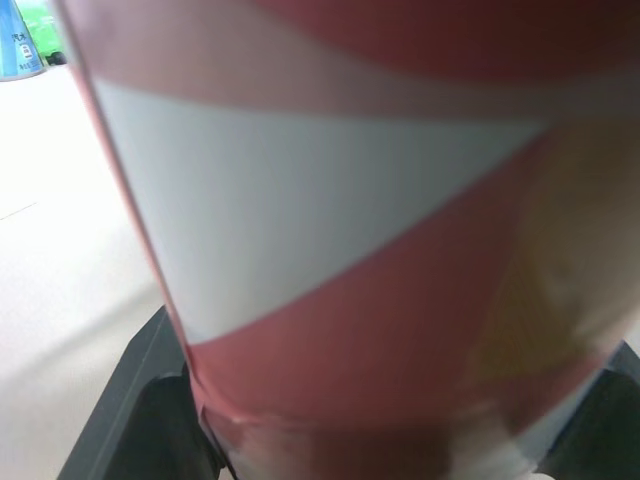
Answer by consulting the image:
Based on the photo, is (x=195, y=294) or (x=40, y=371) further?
(x=40, y=371)

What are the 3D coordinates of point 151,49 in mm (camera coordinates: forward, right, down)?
(48, -21, -23)

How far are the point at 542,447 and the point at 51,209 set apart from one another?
0.719ft

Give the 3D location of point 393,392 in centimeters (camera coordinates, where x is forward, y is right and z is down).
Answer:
(6.3, 1.2, 2.5)

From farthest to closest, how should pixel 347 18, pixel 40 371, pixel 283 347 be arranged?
1. pixel 40 371
2. pixel 283 347
3. pixel 347 18

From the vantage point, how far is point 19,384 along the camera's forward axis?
113mm

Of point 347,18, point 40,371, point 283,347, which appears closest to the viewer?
point 347,18

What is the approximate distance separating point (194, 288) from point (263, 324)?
13 millimetres

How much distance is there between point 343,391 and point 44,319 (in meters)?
0.120

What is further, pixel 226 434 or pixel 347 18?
pixel 226 434

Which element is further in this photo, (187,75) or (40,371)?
(40,371)

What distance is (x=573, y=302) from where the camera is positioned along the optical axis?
5.9cm

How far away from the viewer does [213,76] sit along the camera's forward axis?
49 millimetres

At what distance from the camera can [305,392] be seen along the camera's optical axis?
65 millimetres

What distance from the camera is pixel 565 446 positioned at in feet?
0.217

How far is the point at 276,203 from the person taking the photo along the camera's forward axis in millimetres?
53

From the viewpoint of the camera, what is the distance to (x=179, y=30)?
0.047 metres

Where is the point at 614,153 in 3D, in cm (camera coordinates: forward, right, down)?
(5.0, 3.8, -1.1)

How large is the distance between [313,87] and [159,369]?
52 millimetres

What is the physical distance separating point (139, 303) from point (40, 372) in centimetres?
3.4

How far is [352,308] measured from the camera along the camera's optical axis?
0.057 metres

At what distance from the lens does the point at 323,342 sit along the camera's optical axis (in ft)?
0.199
